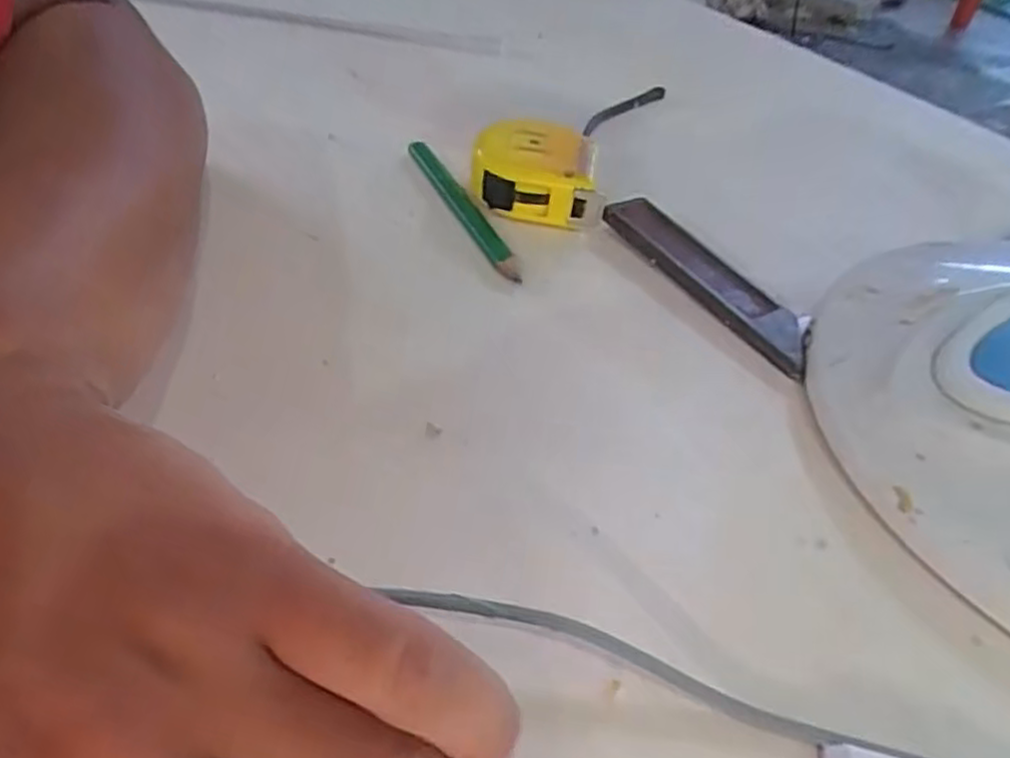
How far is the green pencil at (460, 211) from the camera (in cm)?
38.1
